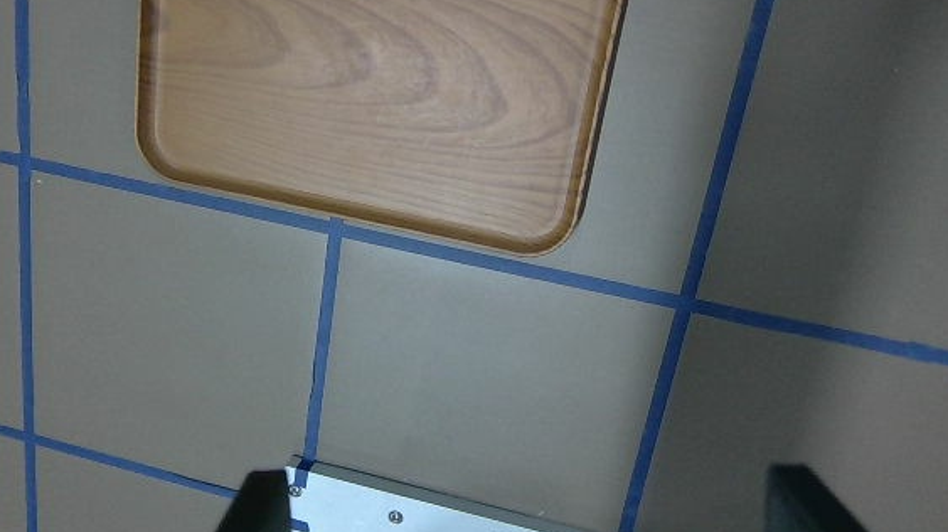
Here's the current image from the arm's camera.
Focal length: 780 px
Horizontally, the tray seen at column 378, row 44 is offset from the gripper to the left.
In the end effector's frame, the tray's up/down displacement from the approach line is 4.9 inches up.
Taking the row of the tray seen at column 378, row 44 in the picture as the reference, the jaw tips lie below it.
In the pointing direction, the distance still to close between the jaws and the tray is 13.8 inches.
